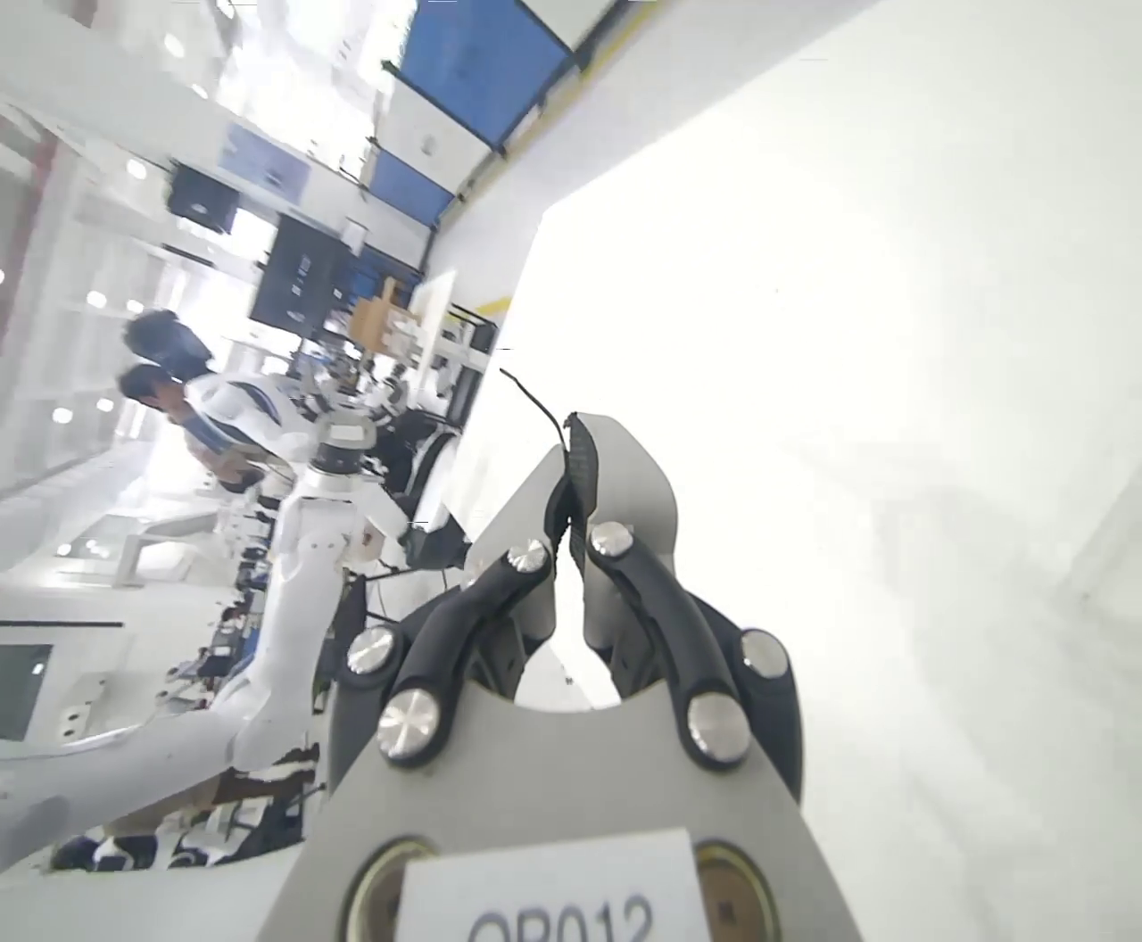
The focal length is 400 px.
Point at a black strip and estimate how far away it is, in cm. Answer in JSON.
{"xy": [450, 116], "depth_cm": 324.8}
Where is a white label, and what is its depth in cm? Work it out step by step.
Pixel: (632, 888)
Endpoints: (403, 885), (698, 885)
Size in the image = 698 - 403 = 295 px
True size ≈ 3.2 cm
Distance from the camera = focal length · true size / size in the image = 400 · 3.2 / 295 = 4.3 cm
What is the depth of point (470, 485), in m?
0.69
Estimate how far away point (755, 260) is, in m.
0.33
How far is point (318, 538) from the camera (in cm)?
54.4
